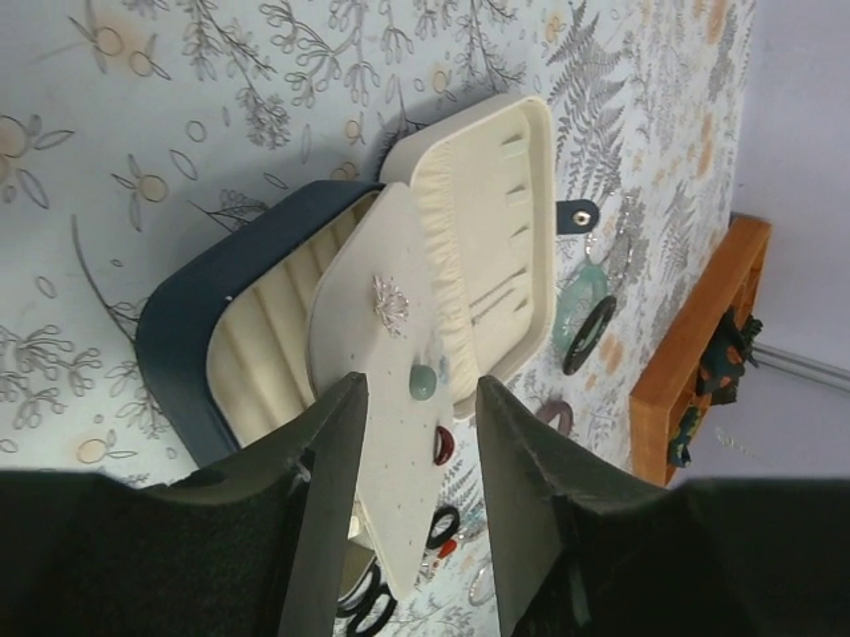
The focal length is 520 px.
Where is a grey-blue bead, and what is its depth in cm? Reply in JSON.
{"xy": [423, 377], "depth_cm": 21.2}
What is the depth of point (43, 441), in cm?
15.8
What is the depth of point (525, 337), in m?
0.338
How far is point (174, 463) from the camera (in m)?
0.195
